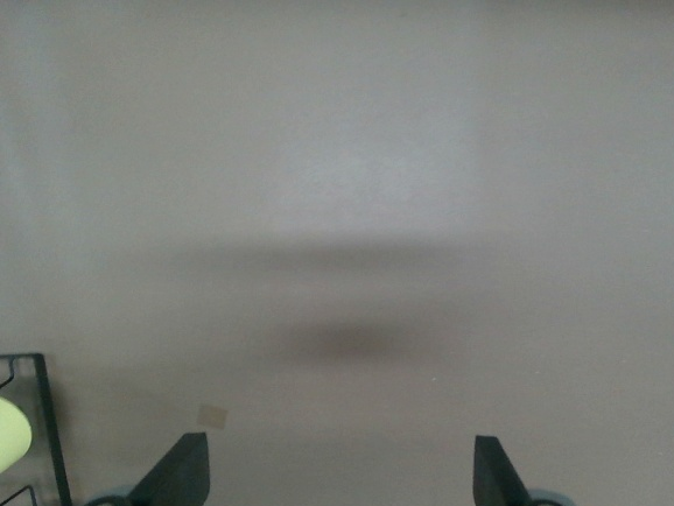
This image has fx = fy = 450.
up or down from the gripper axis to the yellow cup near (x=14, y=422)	Down.
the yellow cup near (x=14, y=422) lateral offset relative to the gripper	Left 302 millimetres.
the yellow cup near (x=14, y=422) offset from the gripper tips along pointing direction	220 millimetres.
